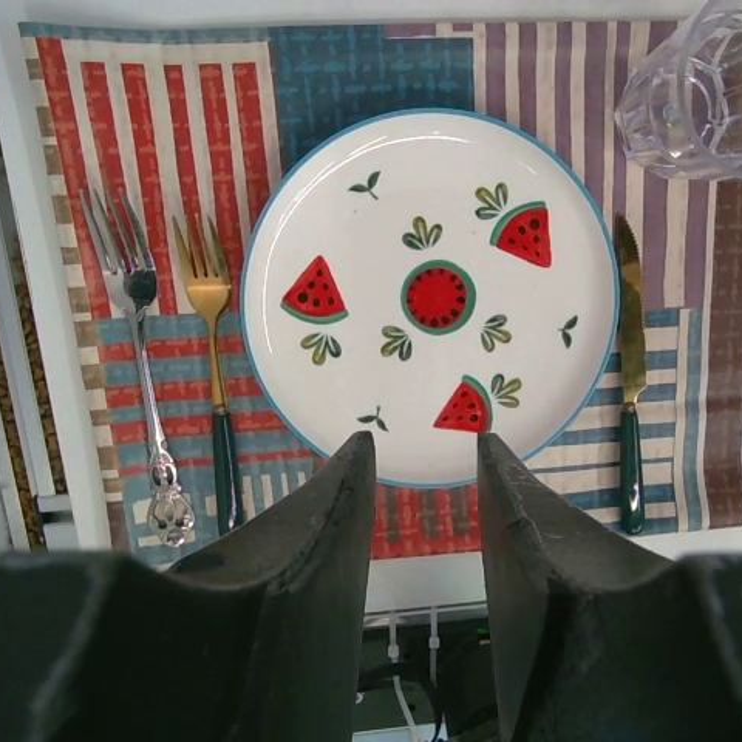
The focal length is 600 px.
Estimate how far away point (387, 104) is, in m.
0.319
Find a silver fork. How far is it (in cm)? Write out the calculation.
Position in the image: (116, 238)
Edge pixels: (110, 196), (182, 542)
Apparent size = √((182 − 110)² + (542 − 196)²) = 353 px
True size ≈ 19.8 cm
Depth = focal length × true size / apparent size = 600 × 19.8 / 353 = 33.7 cm
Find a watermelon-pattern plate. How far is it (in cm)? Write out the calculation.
Position in the image: (430, 277)
Edge pixels: (258, 221), (601, 371)
Apparent size = √((601 − 258)² + (371 − 221)²) = 374 px
True size ≈ 20.5 cm
Depth = focal length × true size / apparent size = 600 × 20.5 / 374 = 32.9 cm
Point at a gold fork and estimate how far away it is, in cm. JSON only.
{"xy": [203, 262], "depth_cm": 32.4}
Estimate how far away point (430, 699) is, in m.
0.403
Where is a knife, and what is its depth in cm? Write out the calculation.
Position in the image: (633, 309)
Edge pixels: (628, 223), (635, 533)
Apparent size = √((635 − 628)² + (533 − 223)²) = 310 px
True size ≈ 19.2 cm
Depth = focal length × true size / apparent size = 600 × 19.2 / 310 = 37.2 cm
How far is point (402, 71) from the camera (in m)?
0.316
